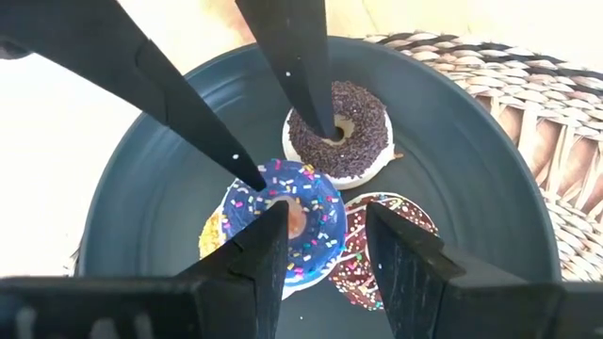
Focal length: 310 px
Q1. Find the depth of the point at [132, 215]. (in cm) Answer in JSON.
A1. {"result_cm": 14.8}

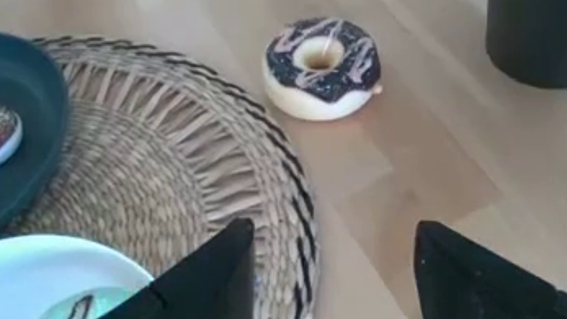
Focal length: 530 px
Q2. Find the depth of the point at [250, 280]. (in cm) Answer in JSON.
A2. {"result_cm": 9.7}

